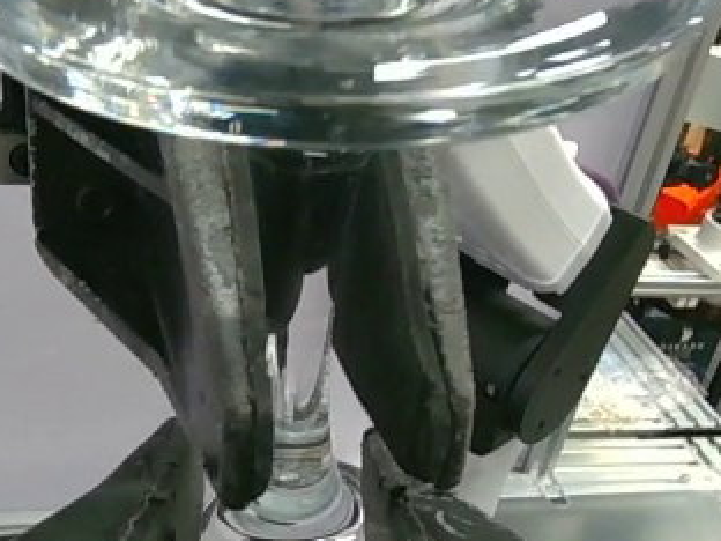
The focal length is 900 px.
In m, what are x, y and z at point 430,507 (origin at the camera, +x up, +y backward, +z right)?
(-0.027, -0.102, 0.008)

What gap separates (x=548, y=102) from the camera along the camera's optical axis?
0.072 meters

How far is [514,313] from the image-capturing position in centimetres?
46.4

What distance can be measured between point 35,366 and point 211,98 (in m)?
0.797

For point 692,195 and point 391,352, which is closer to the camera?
point 391,352

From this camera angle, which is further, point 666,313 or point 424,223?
point 666,313

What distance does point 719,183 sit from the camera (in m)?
1.501

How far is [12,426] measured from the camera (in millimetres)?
827

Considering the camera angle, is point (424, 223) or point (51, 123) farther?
point (51, 123)

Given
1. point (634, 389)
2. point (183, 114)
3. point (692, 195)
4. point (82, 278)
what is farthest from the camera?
point (692, 195)

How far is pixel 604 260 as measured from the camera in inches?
17.66

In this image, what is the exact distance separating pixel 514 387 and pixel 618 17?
0.383m

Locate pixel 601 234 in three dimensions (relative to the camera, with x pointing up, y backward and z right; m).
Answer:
(0.017, -0.448, 0.116)

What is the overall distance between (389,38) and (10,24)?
0.030m

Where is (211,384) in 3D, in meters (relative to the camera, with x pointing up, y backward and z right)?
(-0.012, -0.091, -0.015)

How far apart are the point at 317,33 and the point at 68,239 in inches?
3.13

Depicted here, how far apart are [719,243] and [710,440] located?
49.8 centimetres

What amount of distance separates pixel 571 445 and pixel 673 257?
586 mm

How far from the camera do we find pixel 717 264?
148.8cm

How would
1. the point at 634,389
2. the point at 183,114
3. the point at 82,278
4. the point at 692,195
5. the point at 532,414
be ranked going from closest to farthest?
the point at 183,114, the point at 82,278, the point at 532,414, the point at 634,389, the point at 692,195

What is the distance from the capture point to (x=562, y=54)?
0.074 meters

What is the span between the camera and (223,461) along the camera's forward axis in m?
0.089

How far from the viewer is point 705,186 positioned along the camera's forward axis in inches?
59.24
